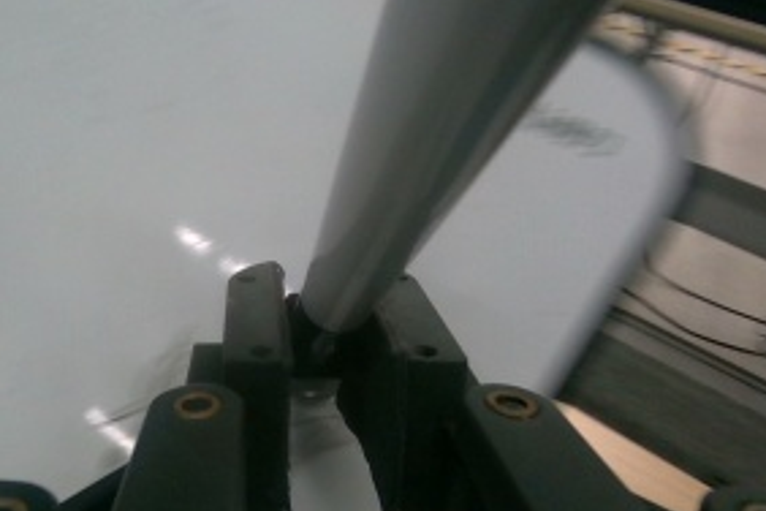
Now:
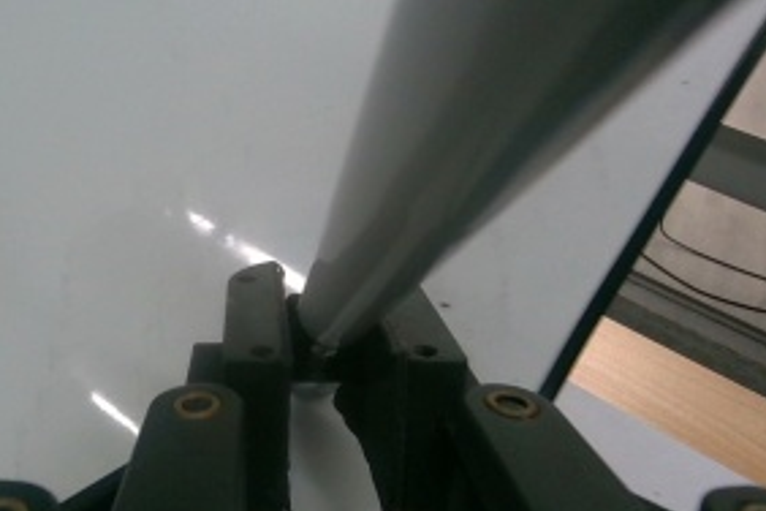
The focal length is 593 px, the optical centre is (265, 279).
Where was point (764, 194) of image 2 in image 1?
[752, 237]
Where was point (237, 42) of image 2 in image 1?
[128, 217]
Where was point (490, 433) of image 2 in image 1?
on the gripper
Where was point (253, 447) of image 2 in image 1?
on the gripper
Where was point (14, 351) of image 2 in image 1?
out of view
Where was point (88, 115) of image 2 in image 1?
out of view
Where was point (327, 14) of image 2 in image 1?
[215, 198]
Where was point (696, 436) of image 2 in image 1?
out of view
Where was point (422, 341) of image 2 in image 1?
on the gripper
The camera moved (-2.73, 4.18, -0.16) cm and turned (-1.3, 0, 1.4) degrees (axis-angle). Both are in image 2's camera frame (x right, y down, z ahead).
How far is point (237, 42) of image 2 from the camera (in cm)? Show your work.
In image 1: (128, 217)
Lens distortion: small
Corrected for the turn = (128, 217) rotated by (1.3, 0, -1.4) degrees = (126, 207)
Parallax in y = 207 - 42 = 165 px
Pixels from centre = 207 - 279 = -72 px
Depth = (focal length × move down - pixels from centre × move ahead) / parallax = (593 × 4.18 - (-72) × (-0.16)) / 165 = (2478.74 - 11.52) / 165 = 2467.22 / 165 = 15.0 cm
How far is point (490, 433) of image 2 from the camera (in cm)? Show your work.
In image 1: it moves with the camera, so can't triangulate
Depth by eye ≈ 6.5 cm
